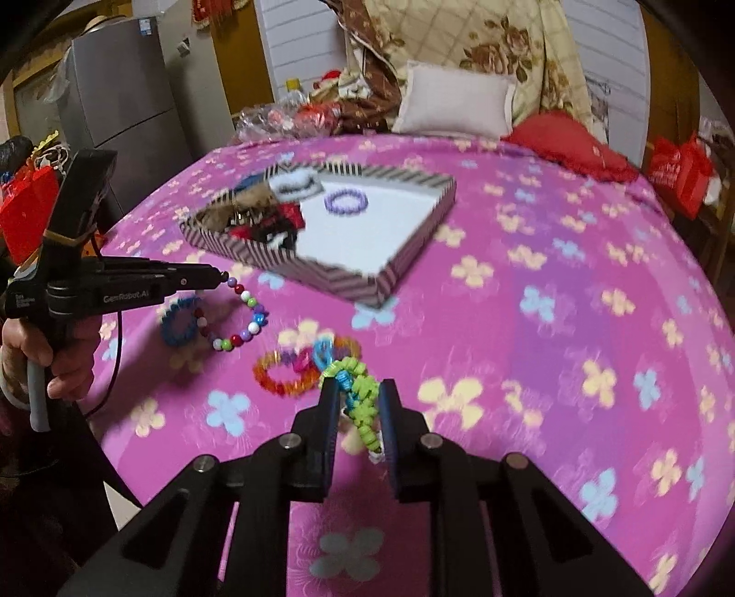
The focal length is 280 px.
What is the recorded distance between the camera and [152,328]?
25.4 cm

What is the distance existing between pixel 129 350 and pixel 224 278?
0.151 meters

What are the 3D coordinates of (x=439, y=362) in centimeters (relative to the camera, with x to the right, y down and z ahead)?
(5.9, 3.4, 18.8)

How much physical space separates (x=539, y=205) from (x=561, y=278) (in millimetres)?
177

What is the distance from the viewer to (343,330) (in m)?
0.219

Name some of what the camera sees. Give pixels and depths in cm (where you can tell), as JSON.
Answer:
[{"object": "blue bracelet", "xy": [177, 323]}, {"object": "pink flowered bedspread", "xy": [551, 321], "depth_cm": 19.4}, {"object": "frilly green-and-blue bracelet", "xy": [361, 399]}]

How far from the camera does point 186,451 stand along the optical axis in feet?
0.523

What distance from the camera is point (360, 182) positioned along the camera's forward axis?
40.1cm

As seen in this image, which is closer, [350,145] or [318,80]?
[350,145]

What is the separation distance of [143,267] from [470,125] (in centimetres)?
94.4

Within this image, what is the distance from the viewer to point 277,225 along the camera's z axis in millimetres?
324

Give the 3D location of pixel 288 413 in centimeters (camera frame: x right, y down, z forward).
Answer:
(-4.4, 6.6, 17.6)

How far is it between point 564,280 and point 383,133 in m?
0.890

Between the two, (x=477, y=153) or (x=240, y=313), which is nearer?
(x=240, y=313)

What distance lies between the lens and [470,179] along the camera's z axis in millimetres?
404

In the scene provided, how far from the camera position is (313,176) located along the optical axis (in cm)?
38.6

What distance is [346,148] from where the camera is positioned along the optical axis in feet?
2.010

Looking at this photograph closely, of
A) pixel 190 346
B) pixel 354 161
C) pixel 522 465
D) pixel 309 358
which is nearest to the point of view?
pixel 522 465
